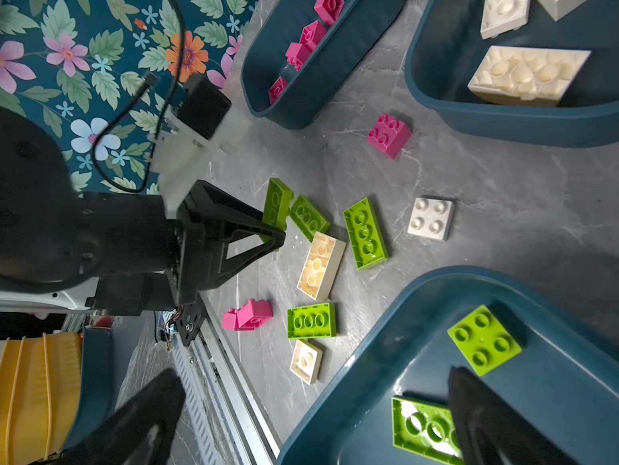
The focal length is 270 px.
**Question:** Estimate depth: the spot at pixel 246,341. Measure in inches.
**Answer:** 14.8

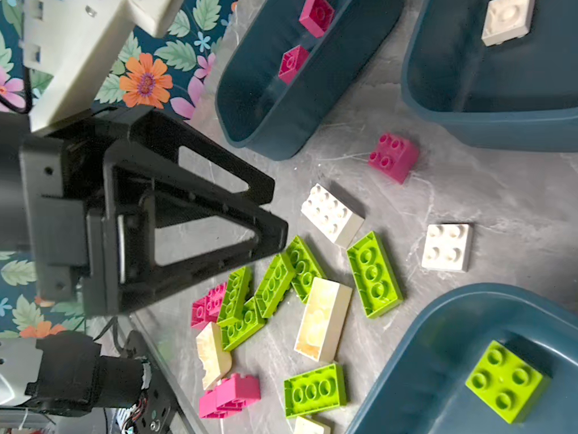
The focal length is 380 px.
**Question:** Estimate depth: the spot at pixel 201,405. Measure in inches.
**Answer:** 15.4

